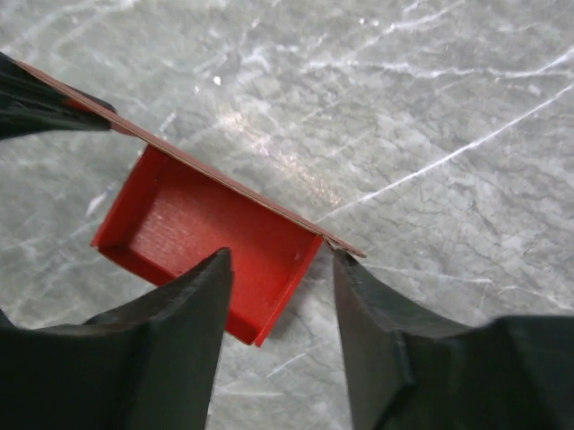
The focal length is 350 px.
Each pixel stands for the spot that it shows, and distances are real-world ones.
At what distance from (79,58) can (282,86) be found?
18.9 centimetres

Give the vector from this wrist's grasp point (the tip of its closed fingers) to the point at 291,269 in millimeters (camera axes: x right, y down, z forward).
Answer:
(4, 20, 92)

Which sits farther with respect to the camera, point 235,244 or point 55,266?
point 55,266

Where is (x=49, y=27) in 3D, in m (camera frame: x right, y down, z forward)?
(-0.224, -0.171, 0.321)

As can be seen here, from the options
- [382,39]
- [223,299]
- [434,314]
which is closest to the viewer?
[434,314]

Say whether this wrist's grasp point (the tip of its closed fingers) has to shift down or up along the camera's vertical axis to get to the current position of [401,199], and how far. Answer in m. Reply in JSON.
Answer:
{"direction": "up", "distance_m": 0.028}

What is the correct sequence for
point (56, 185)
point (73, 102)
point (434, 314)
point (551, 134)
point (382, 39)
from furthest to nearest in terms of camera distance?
1. point (56, 185)
2. point (382, 39)
3. point (551, 134)
4. point (73, 102)
5. point (434, 314)

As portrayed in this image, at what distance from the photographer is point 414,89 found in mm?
253

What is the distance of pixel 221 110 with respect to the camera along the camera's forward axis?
277 mm

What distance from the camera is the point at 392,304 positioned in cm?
8.6

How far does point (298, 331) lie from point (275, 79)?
0.618 feet

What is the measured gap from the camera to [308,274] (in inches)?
9.62

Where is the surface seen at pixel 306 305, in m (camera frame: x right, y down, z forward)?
(0.009, 0.063, 0.241)

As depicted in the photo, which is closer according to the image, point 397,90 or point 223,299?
point 223,299

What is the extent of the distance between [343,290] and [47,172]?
29.8 centimetres

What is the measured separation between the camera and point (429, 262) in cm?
23.2

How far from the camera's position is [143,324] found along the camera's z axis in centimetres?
7.0

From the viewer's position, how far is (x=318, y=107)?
26.3cm

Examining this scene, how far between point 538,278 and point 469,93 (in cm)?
13.1

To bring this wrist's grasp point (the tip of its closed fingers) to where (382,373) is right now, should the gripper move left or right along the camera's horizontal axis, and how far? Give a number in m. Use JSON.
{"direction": "right", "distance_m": 0.020}

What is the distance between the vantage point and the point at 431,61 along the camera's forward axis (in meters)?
0.254

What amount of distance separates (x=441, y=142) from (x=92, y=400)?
245mm

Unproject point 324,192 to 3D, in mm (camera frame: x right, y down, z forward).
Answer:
(22, -15, 252)

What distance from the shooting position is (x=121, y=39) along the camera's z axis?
1.000 ft

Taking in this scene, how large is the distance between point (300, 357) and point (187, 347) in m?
0.166

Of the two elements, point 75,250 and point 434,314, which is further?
point 75,250

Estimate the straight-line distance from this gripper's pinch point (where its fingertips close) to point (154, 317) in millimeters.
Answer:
78
